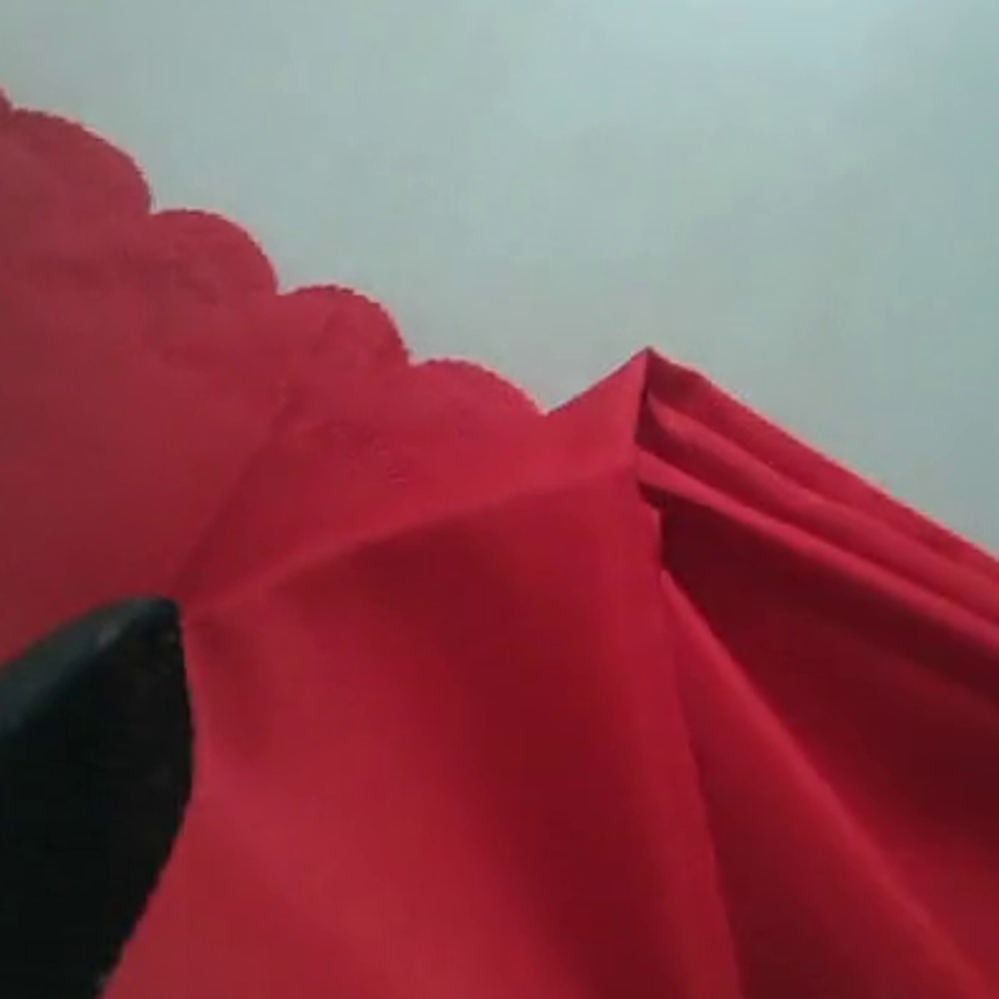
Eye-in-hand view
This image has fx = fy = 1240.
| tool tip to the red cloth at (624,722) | 11.1 centimetres |
